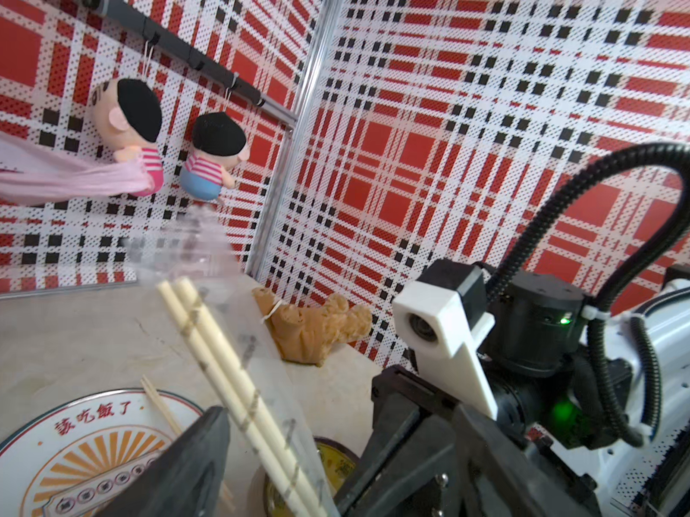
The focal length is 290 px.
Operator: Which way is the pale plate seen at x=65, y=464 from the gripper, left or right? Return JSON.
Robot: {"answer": "left"}
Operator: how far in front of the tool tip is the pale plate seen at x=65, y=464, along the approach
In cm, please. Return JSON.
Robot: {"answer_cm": 10.6}
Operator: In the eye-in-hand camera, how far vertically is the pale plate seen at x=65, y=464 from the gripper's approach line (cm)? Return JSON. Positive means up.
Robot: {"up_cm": -21.2}
